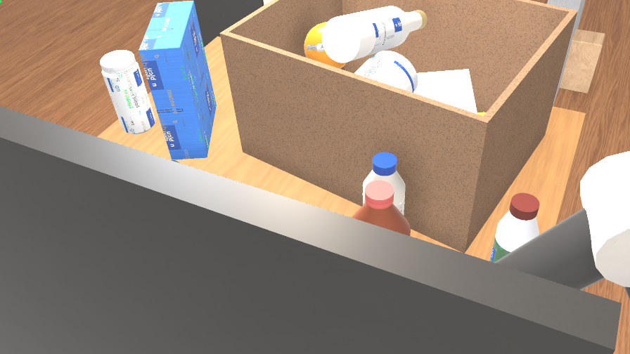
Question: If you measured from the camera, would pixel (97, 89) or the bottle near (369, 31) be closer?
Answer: The bottle near (369, 31)

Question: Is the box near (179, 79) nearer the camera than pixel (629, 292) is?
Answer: No

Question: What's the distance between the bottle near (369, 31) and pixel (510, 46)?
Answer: 260 mm

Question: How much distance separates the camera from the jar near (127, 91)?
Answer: 949 mm

